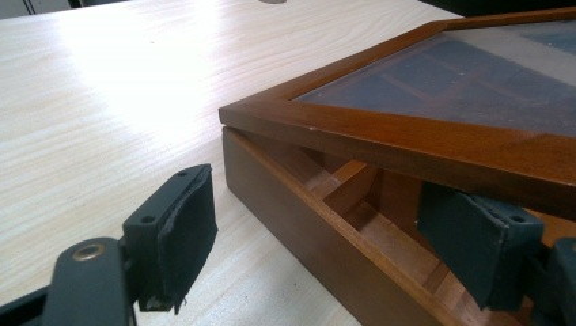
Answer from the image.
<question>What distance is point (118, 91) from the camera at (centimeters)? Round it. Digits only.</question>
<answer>26</answer>
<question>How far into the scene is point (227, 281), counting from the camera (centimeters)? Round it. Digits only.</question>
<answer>16</answer>
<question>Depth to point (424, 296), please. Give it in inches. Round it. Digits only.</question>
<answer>4</answer>
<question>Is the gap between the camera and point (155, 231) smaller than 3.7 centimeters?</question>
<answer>Nope</answer>
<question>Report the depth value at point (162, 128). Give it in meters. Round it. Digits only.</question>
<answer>0.23</answer>
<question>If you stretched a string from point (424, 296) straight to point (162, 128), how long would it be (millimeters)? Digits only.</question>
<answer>211</answer>
